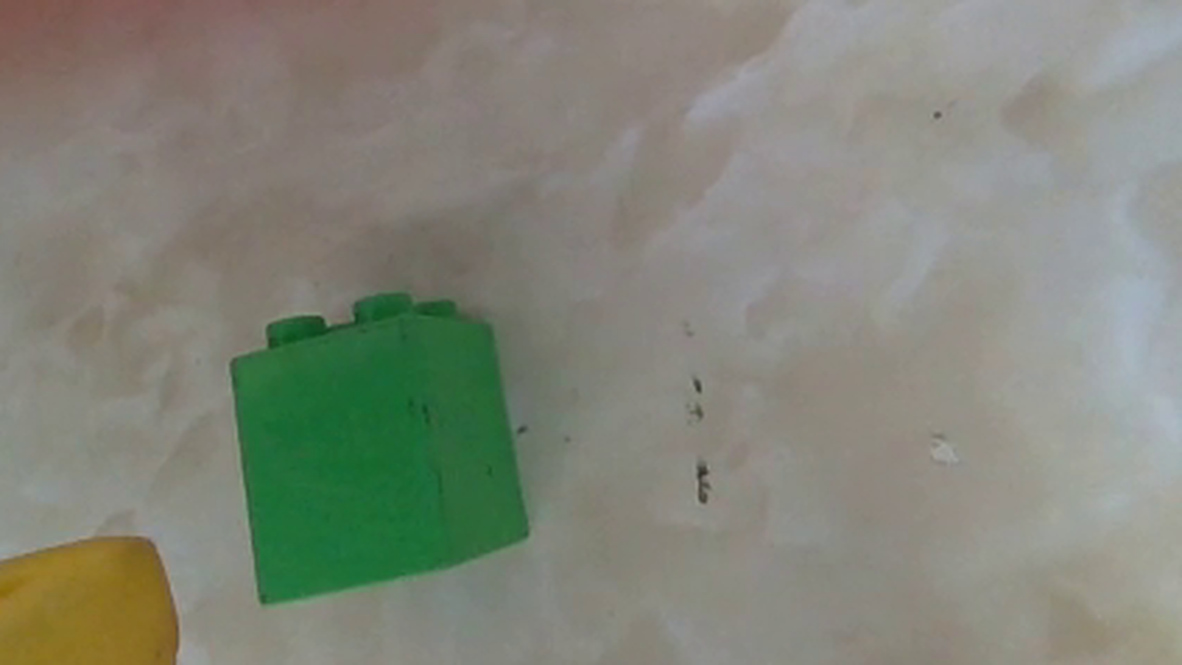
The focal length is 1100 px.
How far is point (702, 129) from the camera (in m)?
0.20
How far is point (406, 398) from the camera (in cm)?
16.5
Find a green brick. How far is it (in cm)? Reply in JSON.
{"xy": [375, 451], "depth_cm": 16.4}
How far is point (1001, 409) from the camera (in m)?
0.18
